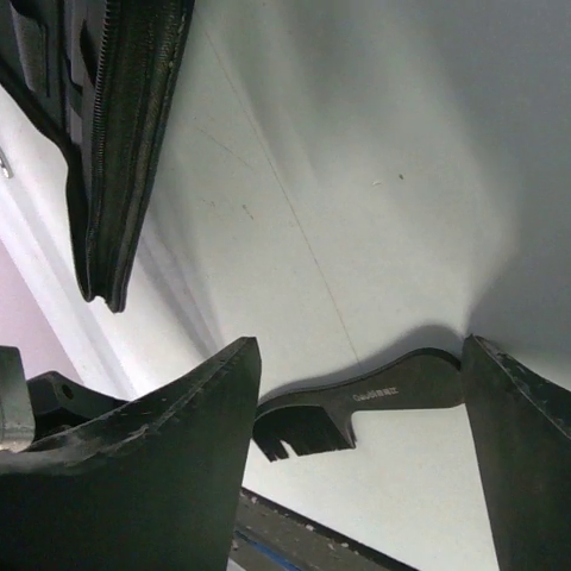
Considering the black pouch and the black comb, the one nearest the gripper tips turns out to be the black comb.
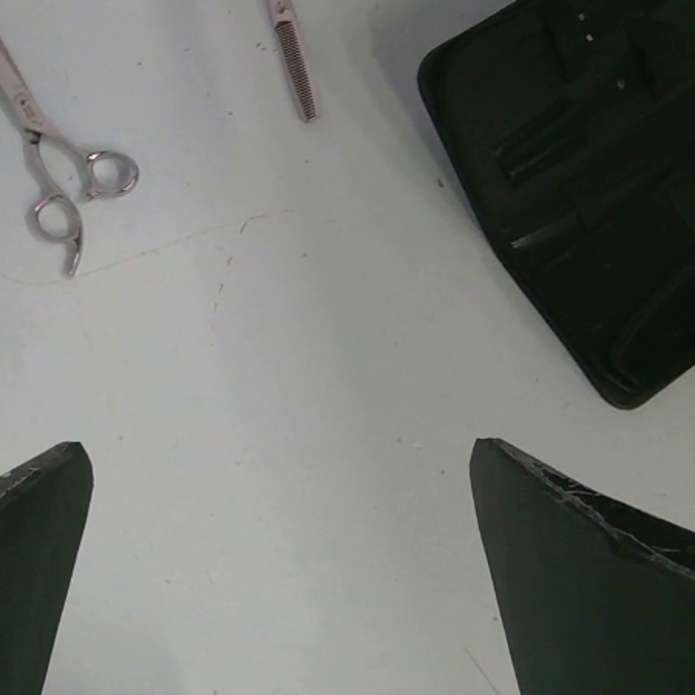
Considering the silver scissors and the black pouch, the one nearest the gripper tips turns out to be the silver scissors.
